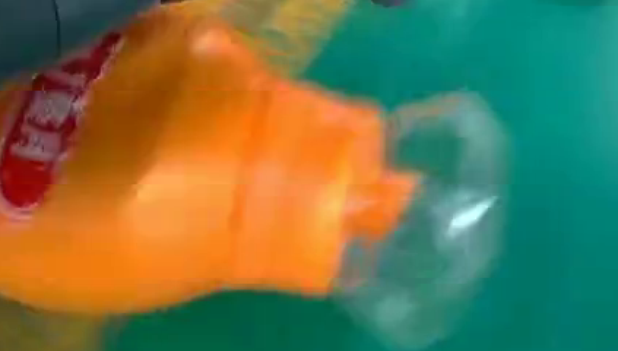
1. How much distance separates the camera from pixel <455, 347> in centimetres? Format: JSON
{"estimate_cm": 19.6}
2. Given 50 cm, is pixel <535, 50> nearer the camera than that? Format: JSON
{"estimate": true}
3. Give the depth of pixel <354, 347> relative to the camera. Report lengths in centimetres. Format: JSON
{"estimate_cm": 19.2}
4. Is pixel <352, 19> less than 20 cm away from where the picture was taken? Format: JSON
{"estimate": false}
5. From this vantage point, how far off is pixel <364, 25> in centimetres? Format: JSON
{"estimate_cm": 27.7}
